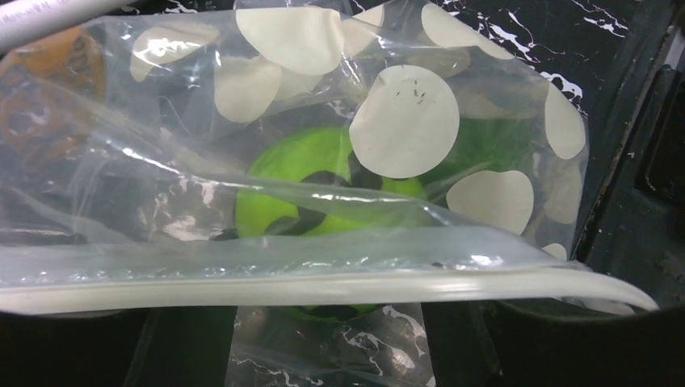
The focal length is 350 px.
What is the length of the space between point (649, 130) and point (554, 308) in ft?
0.949

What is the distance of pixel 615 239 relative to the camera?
0.231m

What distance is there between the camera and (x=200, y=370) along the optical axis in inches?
3.78

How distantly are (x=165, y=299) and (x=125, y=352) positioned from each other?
0.016 metres

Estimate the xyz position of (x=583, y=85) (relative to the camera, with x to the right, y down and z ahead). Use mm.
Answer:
(200, -90, 278)

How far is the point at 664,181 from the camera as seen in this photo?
24.6 cm

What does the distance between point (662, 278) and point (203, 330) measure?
0.276m

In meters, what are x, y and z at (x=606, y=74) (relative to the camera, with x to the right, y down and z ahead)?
(0.223, -0.101, 0.284)

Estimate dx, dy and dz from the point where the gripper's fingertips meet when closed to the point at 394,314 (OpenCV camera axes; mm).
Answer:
(36, 50, 53)

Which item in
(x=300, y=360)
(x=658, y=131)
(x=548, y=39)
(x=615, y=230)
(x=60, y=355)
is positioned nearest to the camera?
(x=60, y=355)

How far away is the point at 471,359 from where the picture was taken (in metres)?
0.087

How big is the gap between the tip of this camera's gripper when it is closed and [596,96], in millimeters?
264

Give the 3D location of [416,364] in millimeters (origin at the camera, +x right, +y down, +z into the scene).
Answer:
(45, 93, 193)

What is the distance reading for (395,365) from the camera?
0.630 ft

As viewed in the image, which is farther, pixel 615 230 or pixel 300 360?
pixel 615 230

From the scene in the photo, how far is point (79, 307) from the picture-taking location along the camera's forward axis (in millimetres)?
71

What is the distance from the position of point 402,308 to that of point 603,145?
0.200 m

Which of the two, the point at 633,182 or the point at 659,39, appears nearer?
the point at 633,182

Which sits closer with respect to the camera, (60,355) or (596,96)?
(60,355)

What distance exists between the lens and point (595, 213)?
23.9 centimetres

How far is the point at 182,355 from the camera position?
0.084 m

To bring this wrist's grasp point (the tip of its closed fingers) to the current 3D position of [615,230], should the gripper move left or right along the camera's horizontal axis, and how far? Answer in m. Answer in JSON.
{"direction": "right", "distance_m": 0.192}

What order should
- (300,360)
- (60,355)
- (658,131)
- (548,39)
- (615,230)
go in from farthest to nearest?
(548,39)
(658,131)
(615,230)
(300,360)
(60,355)

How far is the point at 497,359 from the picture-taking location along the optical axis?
73 mm

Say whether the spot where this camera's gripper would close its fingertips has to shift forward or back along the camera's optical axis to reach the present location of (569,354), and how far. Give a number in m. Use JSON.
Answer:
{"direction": "back", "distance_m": 0.097}

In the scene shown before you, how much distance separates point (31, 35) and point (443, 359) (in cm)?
32.9

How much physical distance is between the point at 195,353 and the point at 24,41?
284 millimetres
